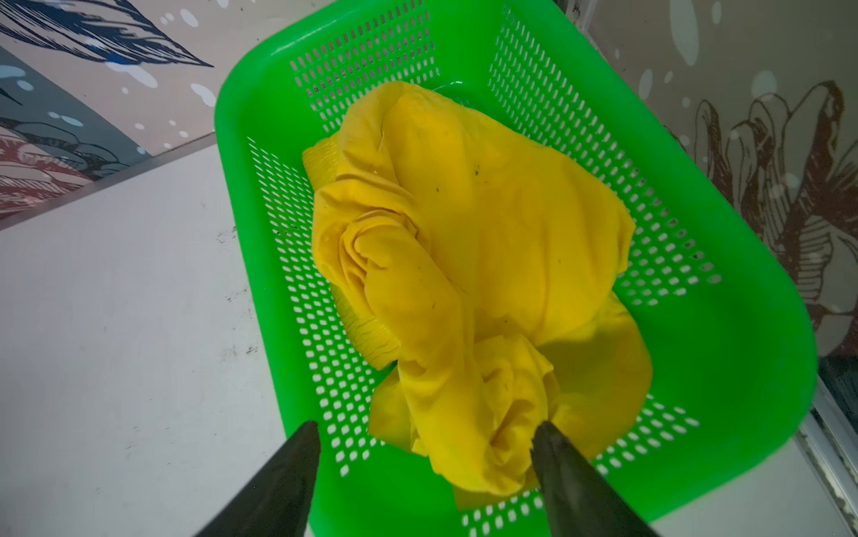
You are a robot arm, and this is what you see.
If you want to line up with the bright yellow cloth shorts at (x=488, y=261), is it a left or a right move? right
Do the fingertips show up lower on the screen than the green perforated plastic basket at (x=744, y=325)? yes
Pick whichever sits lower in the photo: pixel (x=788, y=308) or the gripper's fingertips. the gripper's fingertips
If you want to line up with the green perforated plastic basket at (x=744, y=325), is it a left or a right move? right
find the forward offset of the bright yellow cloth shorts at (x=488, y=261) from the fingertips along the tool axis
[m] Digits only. 0.146
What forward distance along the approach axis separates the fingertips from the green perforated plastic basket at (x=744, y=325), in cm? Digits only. 6.1
